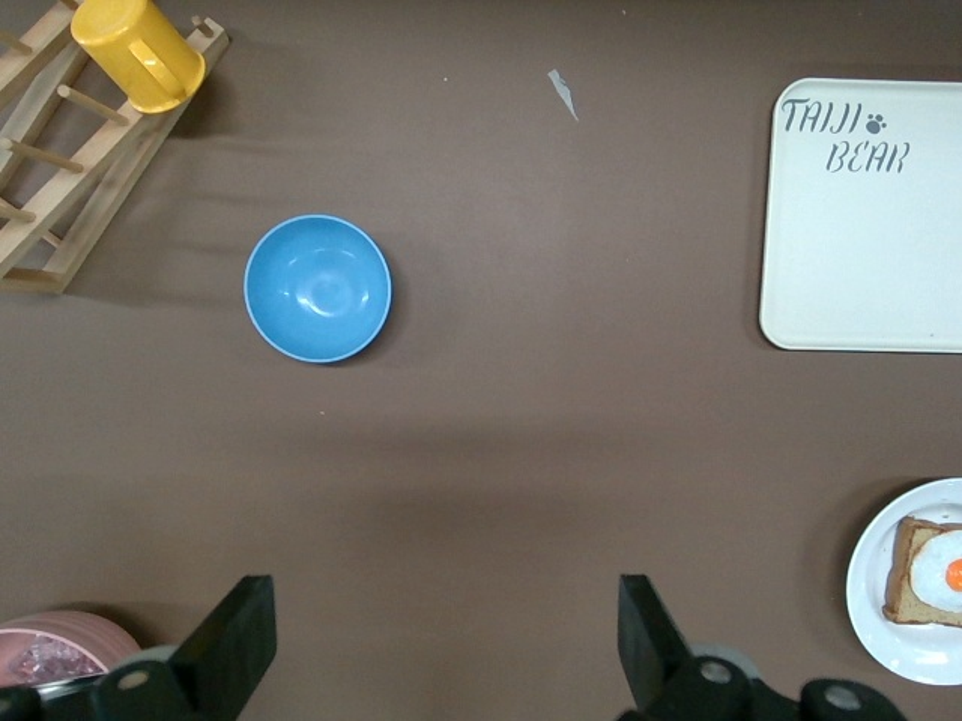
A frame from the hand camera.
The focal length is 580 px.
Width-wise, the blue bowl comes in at 13.5cm.
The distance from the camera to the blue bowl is 56.9cm.
